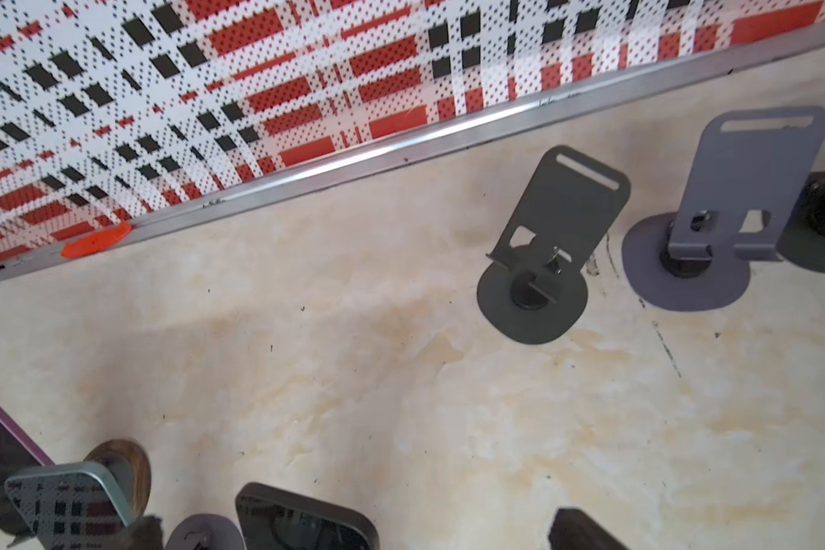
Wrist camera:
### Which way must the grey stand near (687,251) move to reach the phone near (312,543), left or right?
left

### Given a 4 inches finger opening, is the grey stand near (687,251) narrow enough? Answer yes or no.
yes

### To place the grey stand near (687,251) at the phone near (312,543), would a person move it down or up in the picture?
down

